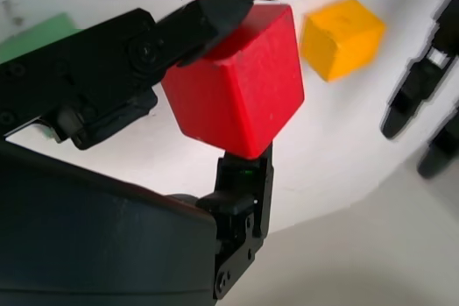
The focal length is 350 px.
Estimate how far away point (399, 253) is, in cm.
115.8
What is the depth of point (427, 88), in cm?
29.8
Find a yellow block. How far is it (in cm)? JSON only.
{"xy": [342, 32], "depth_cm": 27.8}
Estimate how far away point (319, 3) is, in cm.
29.5
